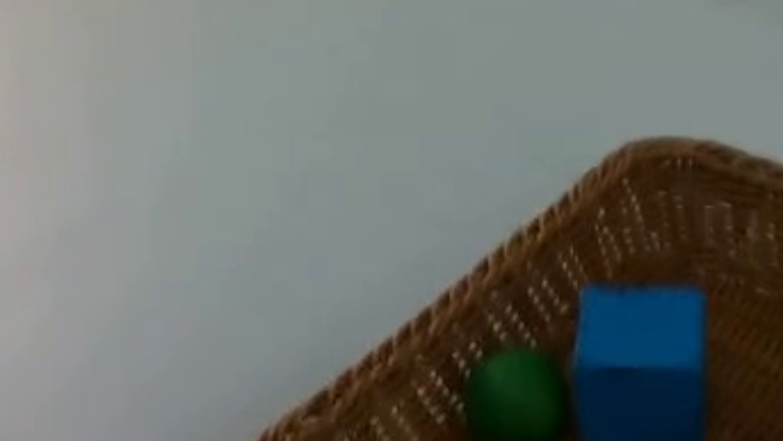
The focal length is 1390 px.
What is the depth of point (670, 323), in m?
0.557
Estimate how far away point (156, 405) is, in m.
0.639
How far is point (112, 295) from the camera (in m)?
0.708
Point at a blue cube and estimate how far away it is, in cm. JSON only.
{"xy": [640, 337], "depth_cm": 55.2}
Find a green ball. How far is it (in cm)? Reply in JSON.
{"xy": [519, 410], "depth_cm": 56.1}
